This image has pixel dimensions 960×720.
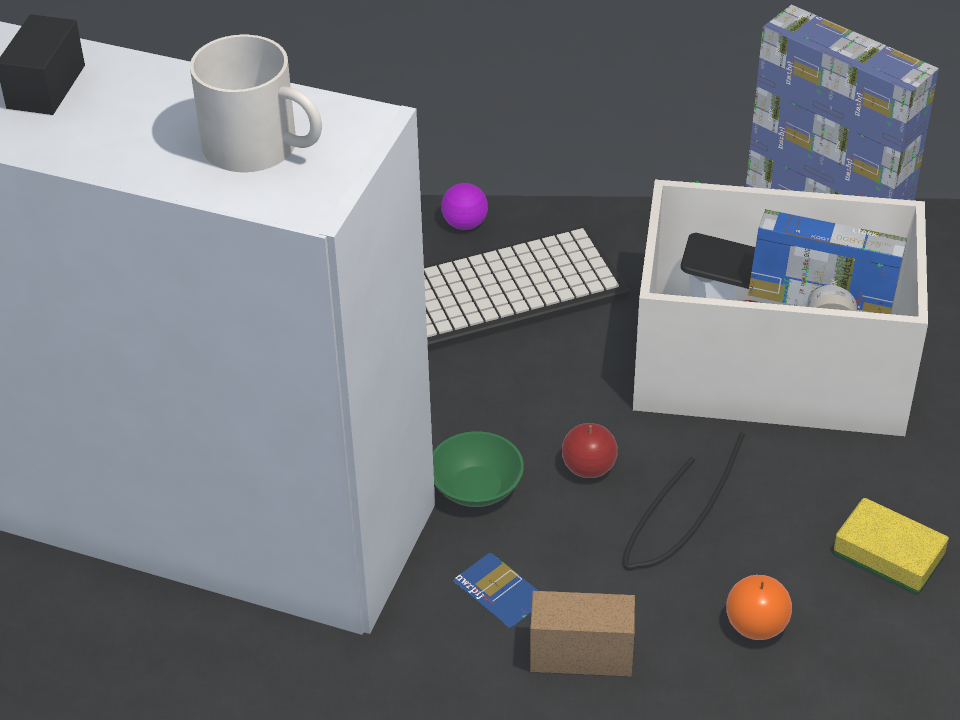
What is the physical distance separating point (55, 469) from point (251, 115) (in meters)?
0.52

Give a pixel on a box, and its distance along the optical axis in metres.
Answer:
(824, 260), 2.026 metres

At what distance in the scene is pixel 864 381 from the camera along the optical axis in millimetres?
2052

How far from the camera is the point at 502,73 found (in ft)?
11.89

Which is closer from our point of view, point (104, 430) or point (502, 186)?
point (104, 430)

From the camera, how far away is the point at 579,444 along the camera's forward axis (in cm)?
203.0

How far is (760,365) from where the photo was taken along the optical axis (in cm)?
205.8

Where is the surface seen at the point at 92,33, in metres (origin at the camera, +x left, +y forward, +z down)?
(0.759, 3.740, -0.639)

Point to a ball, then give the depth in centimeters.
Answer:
[464,206], 232.0 centimeters

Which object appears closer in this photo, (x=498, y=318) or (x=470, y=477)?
(x=470, y=477)

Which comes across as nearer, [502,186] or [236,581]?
[236,581]

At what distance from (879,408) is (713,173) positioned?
1379mm

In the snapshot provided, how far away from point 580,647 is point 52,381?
566 mm

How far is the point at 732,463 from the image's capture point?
206.9 cm

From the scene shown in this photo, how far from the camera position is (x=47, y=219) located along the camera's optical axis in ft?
5.43

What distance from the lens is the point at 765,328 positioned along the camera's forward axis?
79.52 inches

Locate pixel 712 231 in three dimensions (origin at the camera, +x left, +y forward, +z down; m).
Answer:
(-0.266, 2.185, -0.147)

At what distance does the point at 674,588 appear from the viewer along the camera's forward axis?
6.409 ft

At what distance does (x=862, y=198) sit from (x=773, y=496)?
0.36 m
